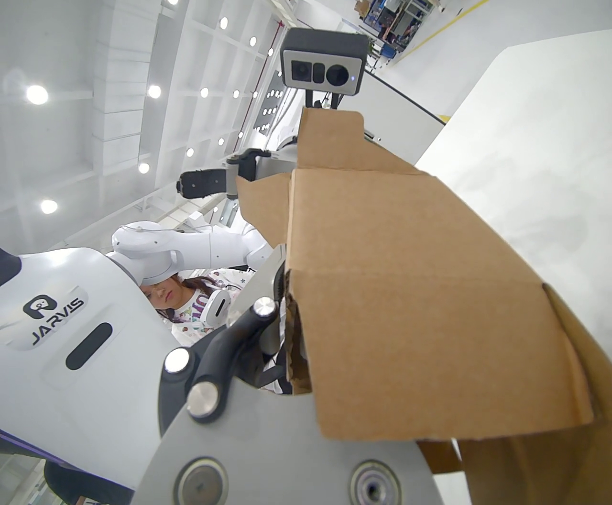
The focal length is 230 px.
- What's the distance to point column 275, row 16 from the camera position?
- About 510 cm.
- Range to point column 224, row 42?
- About 438 cm.
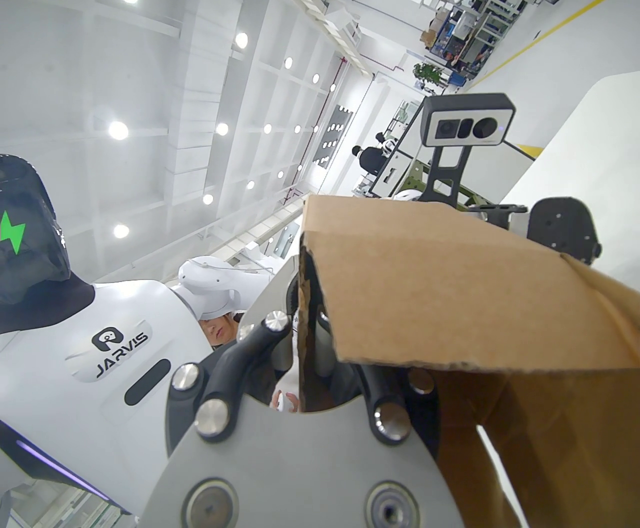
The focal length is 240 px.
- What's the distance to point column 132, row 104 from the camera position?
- About 307 cm.
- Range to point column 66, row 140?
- About 250 cm.
